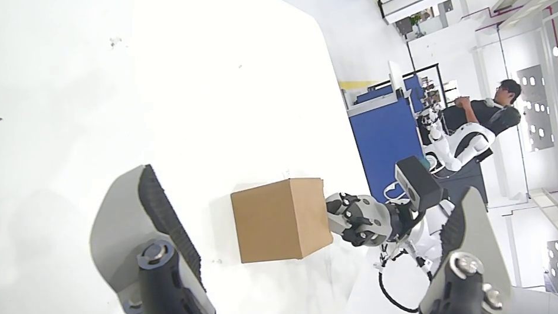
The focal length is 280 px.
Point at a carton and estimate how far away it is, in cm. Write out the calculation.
Location: (278, 226)
Edge pixels: (236, 228), (326, 213)
Size in pixels = sqrt((326 - 236)**2 + (228 - 213)**2) = 91 px
Physical size ~ 10.6 cm
Distance from the camera = focal length * physical size / size in pixels = 280 * 10.6 / 91 = 32.6 cm
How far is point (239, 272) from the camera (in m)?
0.309
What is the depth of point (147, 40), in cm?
26.6
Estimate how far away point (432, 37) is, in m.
6.584
